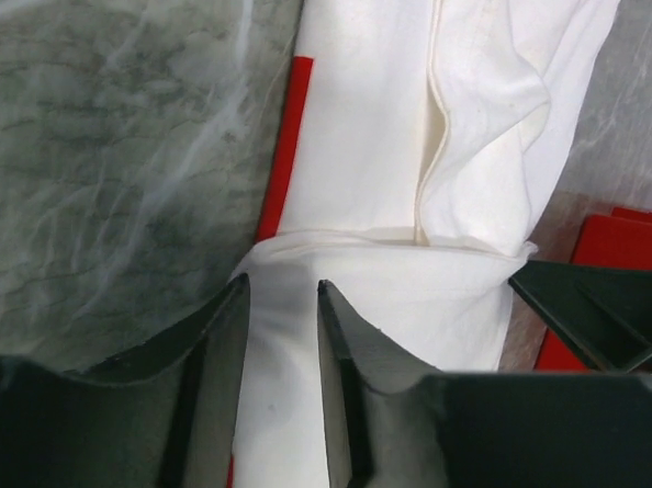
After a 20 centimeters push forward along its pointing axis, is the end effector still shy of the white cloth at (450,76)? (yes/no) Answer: No.
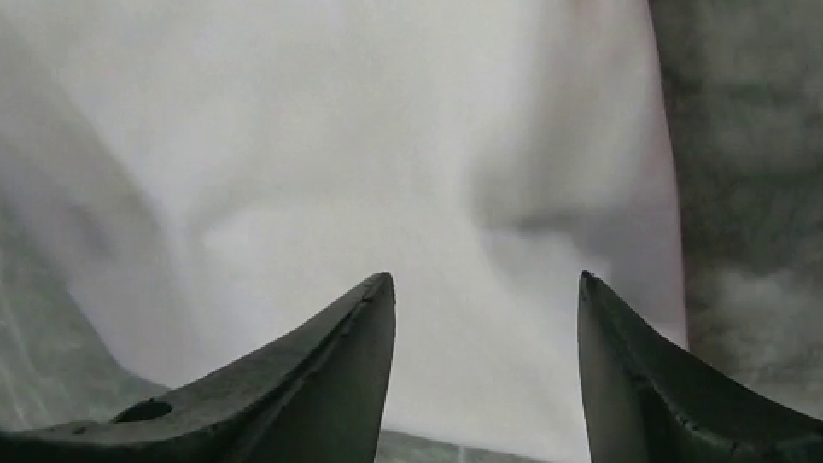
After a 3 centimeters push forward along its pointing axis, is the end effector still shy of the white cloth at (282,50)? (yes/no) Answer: Yes.
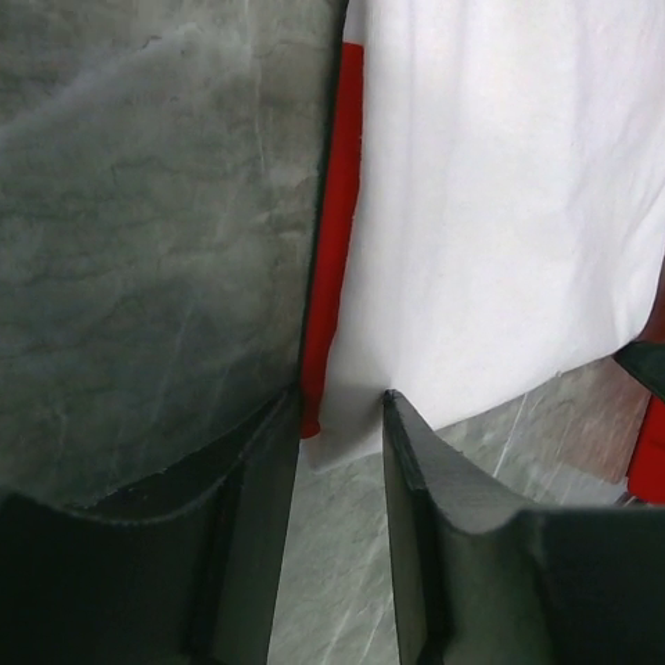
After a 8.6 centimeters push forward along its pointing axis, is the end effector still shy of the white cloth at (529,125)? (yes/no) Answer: No.
